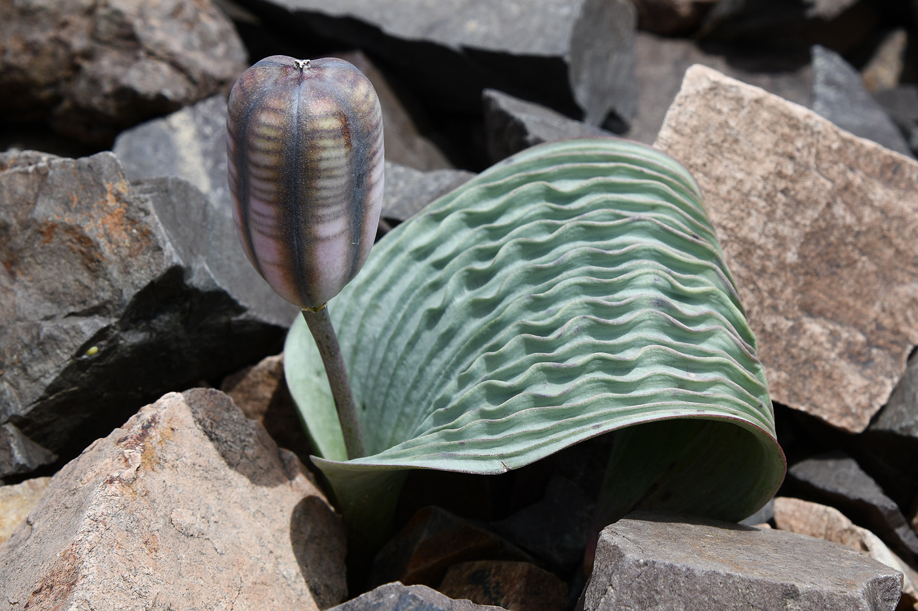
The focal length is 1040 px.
Query: What's the depth to the spot at <32, 66> in centimetres? No need to be exact. Reply in plain English.
Result: Somewhere near 17 cm.
Query: depth from camera for the crinkled green leaf located at <549, 333>
Report lengths in centimetres. No need to be exact. Reply in plain English.
Result: The crinkled green leaf located at <549, 333> sits about 11 cm away.
Query: Where along the depth axis is the gray rock located at <526, 125>, counting from the camera in centimetres? No need to be exact. Reply in plain English.
Result: Depth: 16 cm.
Query: Tell me the distance from the viewpoint to the flower stem located at <336, 379>. Report lengths in centimetres. No need to be exact. Reply in plain English.
Result: The camera is 12 cm from the flower stem located at <336, 379>.
Query: I need to know if the spot at <642, 409> is closer than 17 cm to the camera.
Result: yes
Query: The spot at <213, 407> or the spot at <530, 61>: which one is farther away from the camera? Reply in plain English.
Result: Farther: the spot at <530, 61>
Query: Judging from the image, how far is the flower stem located at <336, 379> from the gray rock located at <526, 125> in centimetres? No need to be exact. Reply in plain English.
Result: It comes to 6 cm.
Query: Estimate, in the real 3D scene, the distance from the spot at <530, 61> to the crinkled green leaf located at <549, 333>. Report lengths in centimetres. No need to be exact. Reply in plain English.
Result: Somewhere around 8 cm.
